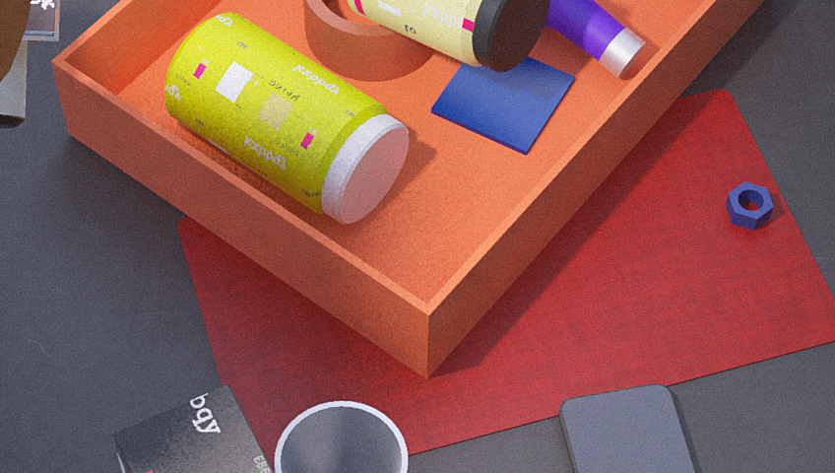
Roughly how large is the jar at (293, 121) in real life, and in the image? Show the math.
True size ≈ 15.9 cm
Opposite edges: (180, 46), (390, 186)
Apparent size = √((390 − 180)² + (186 − 46)²) = 252 px
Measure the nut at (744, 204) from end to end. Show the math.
True size ≈ 2.9 cm
Opposite edges: (726, 199), (771, 212)
Apparent size = √((771 − 726)² + (212 − 199)²) = 47 px
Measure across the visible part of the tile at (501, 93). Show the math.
True size ≈ 7.2 cm
Opposite edges: (455, 73), (551, 116)
Apparent size = √((551 − 455)² + (116 − 73)²) = 105 px
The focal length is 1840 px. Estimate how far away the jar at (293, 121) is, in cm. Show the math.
Depth = focal length × true size / apparent size = 1840 × 15.9 / 252 = 116.1 cm
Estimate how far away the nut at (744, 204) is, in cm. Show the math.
Depth = focal length × true size / apparent size = 1840 × 2.9 / 47 = 113.5 cm
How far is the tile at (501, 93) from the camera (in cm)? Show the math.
Depth = focal length × true size / apparent size = 1840 × 7.2 / 105 = 126.2 cm
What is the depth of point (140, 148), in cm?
115.7
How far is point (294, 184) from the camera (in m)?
1.137
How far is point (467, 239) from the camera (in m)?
1.170
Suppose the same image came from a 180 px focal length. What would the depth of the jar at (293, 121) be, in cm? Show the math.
Depth = focal length × true size / apparent size = 180 × 15.9 / 252 = 11.4 cm
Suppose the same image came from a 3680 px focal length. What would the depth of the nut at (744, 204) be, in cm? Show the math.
Depth = focal length × true size / apparent size = 3680 × 2.9 / 47 = 227.1 cm
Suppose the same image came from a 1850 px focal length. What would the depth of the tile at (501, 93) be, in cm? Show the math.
Depth = focal length × true size / apparent size = 1850 × 7.2 / 105 = 126.9 cm
